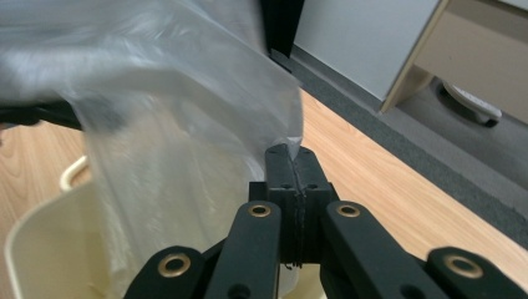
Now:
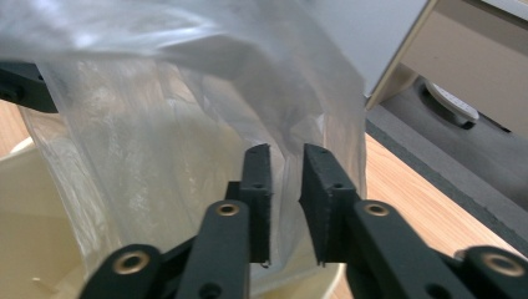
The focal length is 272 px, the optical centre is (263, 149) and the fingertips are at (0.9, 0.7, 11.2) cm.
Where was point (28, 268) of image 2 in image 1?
[81, 275]
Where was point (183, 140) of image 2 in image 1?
[199, 165]
